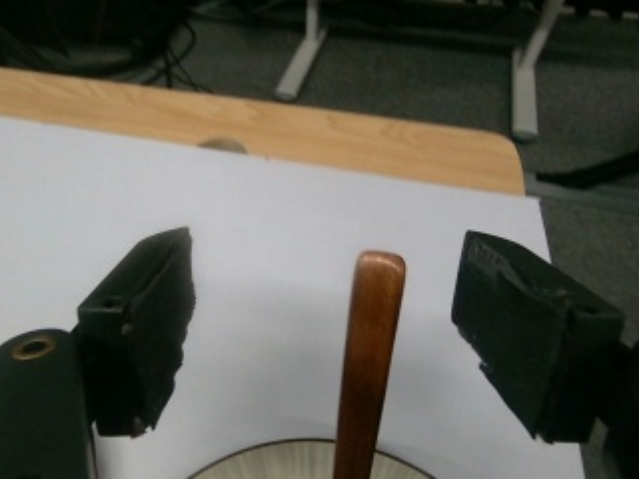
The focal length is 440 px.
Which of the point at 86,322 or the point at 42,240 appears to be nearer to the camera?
the point at 86,322

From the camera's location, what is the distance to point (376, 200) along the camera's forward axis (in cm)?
31.8

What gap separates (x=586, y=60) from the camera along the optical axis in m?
1.730

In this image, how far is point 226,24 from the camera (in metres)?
1.836

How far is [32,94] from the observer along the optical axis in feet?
1.370

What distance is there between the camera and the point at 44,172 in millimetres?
320

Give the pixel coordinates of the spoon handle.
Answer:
(370, 346)

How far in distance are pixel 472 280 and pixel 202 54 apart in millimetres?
1818

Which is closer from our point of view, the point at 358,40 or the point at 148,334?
the point at 148,334

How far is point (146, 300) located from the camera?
0.234 ft

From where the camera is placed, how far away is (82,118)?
39.7cm

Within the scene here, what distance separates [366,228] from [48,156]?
0.849 feet

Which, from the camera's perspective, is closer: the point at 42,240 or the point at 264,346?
the point at 264,346

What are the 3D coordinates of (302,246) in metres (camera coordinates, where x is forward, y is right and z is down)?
(0.289, -0.012, 0.005)

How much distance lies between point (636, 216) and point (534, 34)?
26.12 inches

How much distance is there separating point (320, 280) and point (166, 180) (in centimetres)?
14.4

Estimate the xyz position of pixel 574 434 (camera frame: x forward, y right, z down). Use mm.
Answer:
(77, 43, 33)

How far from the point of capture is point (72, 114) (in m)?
0.401
